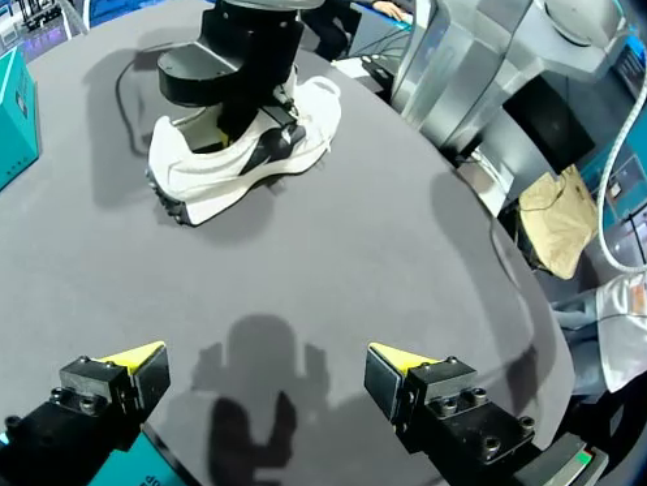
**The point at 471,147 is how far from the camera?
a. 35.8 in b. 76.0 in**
a.

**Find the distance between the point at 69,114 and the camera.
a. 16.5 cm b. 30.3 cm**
b.

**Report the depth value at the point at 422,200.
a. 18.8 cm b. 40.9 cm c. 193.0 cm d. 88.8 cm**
b.

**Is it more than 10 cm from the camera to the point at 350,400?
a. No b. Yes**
b.

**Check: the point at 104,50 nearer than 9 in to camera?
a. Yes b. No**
b.

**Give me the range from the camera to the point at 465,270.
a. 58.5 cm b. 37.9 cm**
b.

